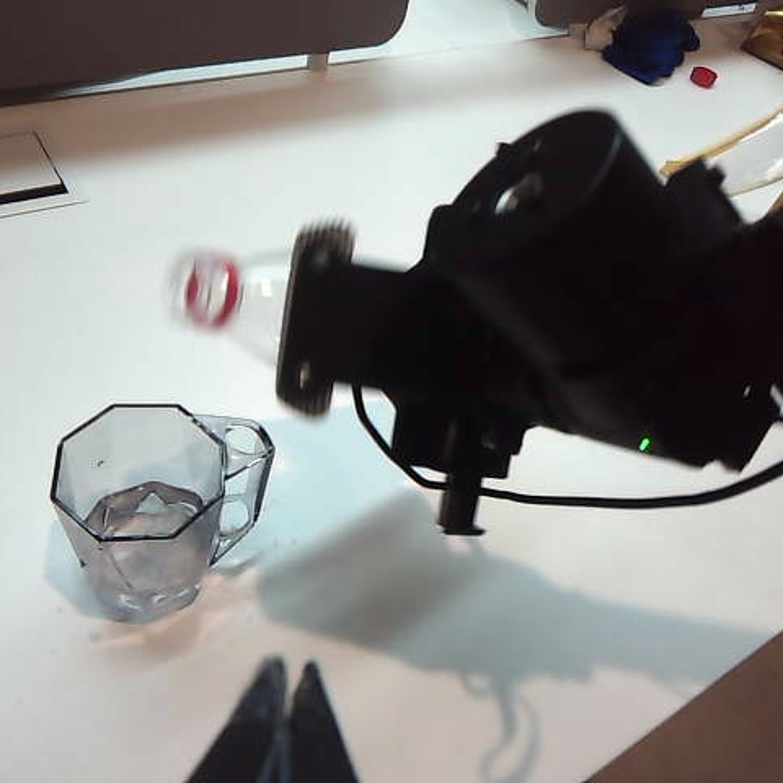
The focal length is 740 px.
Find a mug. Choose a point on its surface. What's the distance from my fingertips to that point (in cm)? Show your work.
Where the fingertips would meet: at (292, 690), depth ≈ 9.5 cm
Mug: at (157, 488), depth ≈ 42.9 cm
Forward = object depth − fingertip depth = 42.9 − 9.5 = 33.4 cm
Right of the fingertips ≈ -11.1 cm
Down from the fingertips ≈ 1.7 cm
Straight-line distance = √(forward² + right² + down²) = √(33.4² + (-11.1)² + 1.7²) = 35.2 cm
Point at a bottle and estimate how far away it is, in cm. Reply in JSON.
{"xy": [229, 294], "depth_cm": 30.7}
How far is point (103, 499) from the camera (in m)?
0.416
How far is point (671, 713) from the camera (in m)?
0.427
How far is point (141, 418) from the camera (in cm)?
37.9
